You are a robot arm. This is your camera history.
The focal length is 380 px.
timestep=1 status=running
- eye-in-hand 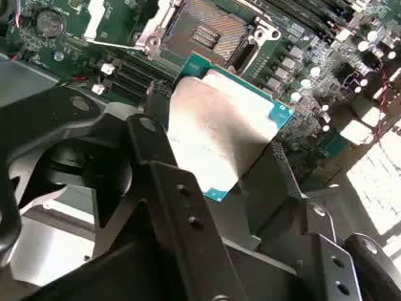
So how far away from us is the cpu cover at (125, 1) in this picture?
28.9 centimeters, roughly.
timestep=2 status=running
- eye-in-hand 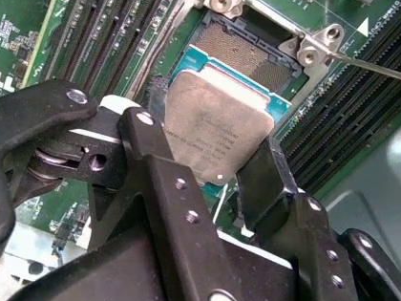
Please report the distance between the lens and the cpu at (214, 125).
Approximately 14.6 centimeters.
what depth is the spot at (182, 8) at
It's roughly 15.9 centimeters from the lens.
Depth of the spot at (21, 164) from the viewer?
Roughly 8.5 centimeters from the viewpoint.
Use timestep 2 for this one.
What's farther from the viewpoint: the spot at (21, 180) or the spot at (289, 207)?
The spot at (289, 207), I'd say.
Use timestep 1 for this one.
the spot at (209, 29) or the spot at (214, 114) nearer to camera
Going with the spot at (214, 114).
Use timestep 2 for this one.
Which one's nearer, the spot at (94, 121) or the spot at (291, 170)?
The spot at (94, 121), I think.
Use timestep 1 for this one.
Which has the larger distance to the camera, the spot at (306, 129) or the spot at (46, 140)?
The more distant is the spot at (306, 129).
